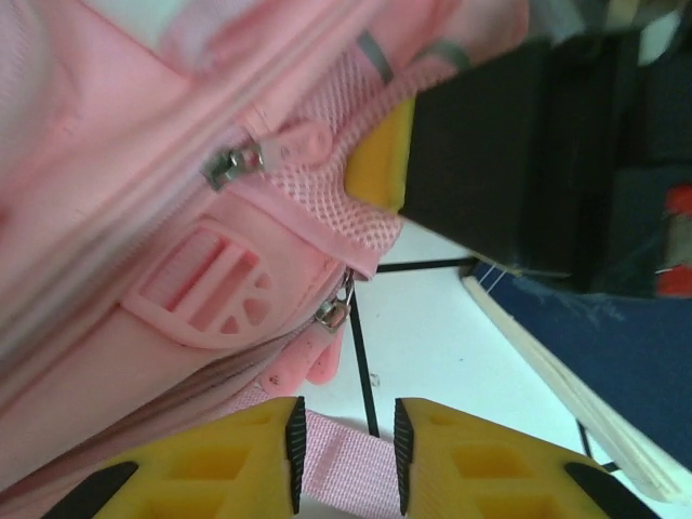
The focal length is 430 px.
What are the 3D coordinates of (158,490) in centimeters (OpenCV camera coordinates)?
(-2.5, 3.1, 5.8)

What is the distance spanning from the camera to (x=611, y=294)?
0.082 meters

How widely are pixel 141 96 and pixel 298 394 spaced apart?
0.107 m

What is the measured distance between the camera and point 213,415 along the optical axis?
12.9cm

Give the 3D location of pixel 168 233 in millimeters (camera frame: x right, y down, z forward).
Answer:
(-49, -8, 118)

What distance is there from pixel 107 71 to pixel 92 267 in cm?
5.3

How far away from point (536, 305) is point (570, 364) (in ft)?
0.094

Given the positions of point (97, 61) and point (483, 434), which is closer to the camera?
point (483, 434)

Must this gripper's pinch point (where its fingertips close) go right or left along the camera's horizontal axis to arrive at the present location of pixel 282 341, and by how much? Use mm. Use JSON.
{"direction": "left", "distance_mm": 22}

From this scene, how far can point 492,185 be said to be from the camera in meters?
0.109

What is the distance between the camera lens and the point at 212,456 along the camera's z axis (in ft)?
0.233

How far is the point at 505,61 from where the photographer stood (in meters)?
0.108

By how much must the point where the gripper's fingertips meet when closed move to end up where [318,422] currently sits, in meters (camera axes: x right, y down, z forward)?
(-0.010, 0.022, 0.057)

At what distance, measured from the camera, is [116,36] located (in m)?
0.115

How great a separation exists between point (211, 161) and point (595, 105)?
0.327ft

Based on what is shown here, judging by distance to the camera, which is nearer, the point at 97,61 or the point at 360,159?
the point at 97,61

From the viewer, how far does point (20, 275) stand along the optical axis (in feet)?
0.314

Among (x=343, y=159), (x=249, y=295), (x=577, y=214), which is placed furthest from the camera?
(x=343, y=159)

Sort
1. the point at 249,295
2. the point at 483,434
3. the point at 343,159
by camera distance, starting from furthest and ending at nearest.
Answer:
the point at 343,159
the point at 249,295
the point at 483,434

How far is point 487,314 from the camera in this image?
19.0 cm

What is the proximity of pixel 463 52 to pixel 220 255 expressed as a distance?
107mm

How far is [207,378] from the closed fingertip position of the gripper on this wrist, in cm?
5.6

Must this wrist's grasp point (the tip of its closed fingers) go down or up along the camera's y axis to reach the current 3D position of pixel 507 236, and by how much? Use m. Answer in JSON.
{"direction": "up", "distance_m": 0.041}

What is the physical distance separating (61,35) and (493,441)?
135 millimetres

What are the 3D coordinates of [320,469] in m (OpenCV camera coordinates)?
(-0.008, 0.071, 0.145)

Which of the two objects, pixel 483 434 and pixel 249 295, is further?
pixel 249 295

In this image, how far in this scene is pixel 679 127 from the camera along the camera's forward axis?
0.251 ft
